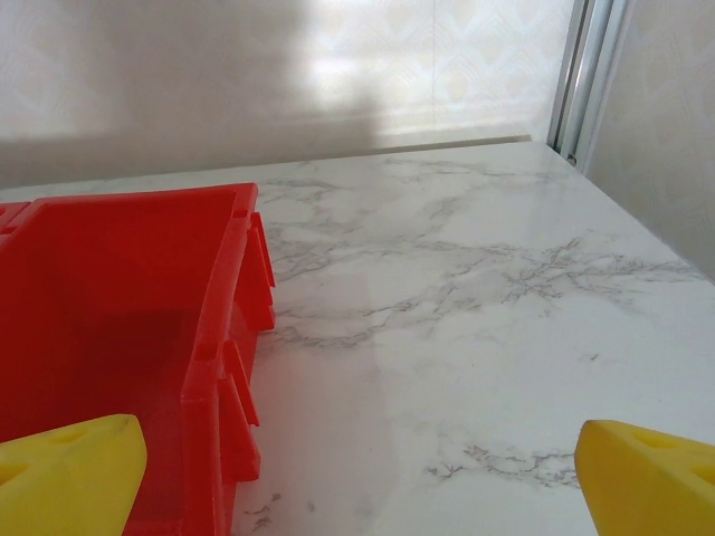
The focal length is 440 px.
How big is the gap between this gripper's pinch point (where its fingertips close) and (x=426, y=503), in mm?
104

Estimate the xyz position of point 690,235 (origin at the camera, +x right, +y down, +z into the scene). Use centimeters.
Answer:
(27.0, -3.0, 35.2)

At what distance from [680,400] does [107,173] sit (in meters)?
0.518

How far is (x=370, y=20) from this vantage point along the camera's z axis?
409mm

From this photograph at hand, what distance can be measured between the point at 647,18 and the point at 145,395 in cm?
48.1

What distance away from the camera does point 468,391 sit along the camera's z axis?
217mm

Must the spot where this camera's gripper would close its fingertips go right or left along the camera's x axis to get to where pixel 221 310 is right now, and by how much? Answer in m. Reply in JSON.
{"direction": "left", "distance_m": 0.049}

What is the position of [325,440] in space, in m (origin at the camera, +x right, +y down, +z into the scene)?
(-0.014, 0.077, 0.200)

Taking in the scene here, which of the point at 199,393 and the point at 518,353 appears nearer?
the point at 199,393

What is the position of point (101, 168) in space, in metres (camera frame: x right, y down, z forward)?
(-0.269, -0.109, 0.459)

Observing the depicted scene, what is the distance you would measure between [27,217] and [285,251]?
6.10 inches

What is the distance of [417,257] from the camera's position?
1.018 ft

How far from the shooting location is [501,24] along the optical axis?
42.5 cm

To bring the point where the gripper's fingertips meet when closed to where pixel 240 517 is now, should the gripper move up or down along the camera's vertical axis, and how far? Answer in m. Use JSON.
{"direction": "down", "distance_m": 0.063}

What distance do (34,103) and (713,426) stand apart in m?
0.565

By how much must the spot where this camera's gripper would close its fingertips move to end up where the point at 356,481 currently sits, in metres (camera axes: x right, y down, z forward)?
(-0.001, 0.053, 0.091)

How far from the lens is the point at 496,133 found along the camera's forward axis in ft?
1.617

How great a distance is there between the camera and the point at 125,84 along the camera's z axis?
1.362ft

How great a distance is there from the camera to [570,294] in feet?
0.892

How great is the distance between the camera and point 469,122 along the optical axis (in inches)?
18.94

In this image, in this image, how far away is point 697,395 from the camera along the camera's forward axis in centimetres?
20.9

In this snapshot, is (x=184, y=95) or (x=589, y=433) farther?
(x=184, y=95)

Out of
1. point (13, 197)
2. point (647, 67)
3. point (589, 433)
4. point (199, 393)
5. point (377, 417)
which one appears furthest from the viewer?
point (13, 197)

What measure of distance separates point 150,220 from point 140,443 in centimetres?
16.8

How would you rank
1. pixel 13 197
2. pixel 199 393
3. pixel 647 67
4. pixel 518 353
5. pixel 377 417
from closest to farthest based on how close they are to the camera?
pixel 199 393 < pixel 377 417 < pixel 518 353 < pixel 647 67 < pixel 13 197

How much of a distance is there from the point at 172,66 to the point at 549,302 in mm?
388
